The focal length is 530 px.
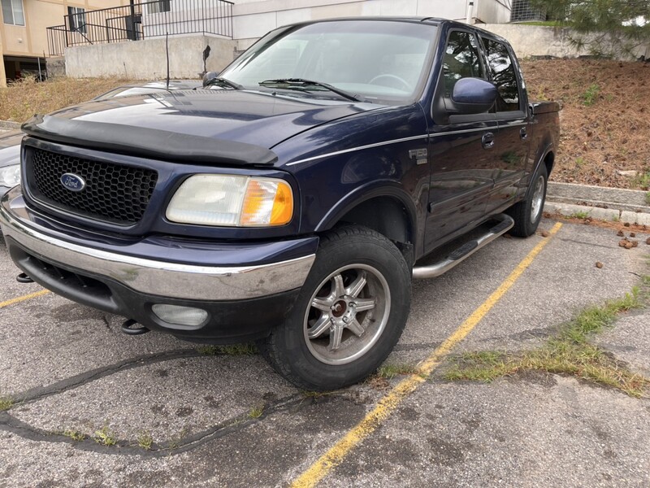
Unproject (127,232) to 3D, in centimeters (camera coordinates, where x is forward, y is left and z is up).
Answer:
(222, 83, 5)

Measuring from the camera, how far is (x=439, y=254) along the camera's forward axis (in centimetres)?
502

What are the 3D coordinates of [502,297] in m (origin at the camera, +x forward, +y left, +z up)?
(4.17, -1.40, -0.42)

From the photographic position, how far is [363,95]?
10.5 feet

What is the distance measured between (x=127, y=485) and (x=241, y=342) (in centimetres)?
71

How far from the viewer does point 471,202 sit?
3.79m

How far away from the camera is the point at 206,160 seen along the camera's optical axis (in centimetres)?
213

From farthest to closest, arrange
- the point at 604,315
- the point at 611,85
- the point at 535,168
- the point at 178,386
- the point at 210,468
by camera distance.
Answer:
1. the point at 611,85
2. the point at 535,168
3. the point at 604,315
4. the point at 178,386
5. the point at 210,468

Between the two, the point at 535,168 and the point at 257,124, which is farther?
the point at 535,168

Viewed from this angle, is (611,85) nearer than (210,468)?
No

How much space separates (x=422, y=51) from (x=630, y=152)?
5.84 metres

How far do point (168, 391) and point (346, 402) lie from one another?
0.93 m

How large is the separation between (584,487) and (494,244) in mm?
3672

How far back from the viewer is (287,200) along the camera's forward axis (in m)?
2.18

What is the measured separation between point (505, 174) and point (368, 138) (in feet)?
7.27

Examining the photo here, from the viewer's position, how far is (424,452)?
2.34 m

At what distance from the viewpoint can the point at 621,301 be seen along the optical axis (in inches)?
158

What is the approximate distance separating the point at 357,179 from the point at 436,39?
1554mm

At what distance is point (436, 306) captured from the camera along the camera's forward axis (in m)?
3.95

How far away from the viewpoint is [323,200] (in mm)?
2330

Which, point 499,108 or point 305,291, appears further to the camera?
point 499,108

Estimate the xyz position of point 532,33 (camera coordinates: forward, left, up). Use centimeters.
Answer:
(1170, -461, 466)

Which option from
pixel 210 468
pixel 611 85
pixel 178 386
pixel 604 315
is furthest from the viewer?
pixel 611 85
